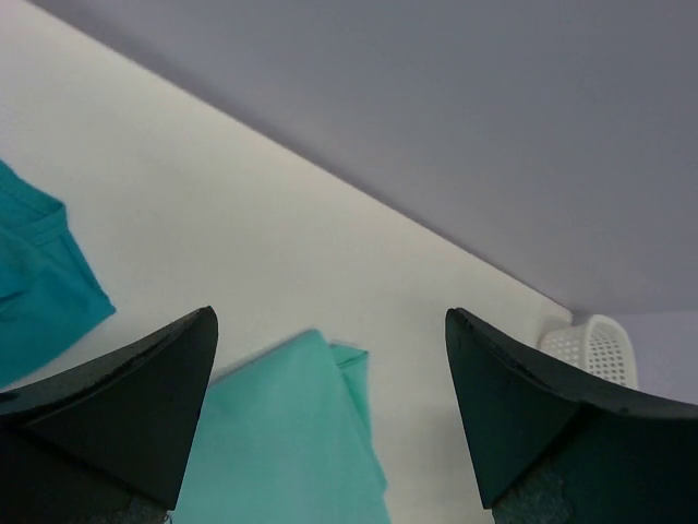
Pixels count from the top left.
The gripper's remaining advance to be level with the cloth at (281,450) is 1.8cm.
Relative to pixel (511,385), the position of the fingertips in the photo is higher.
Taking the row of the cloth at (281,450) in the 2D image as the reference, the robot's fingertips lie above it.
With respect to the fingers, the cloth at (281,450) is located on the left.
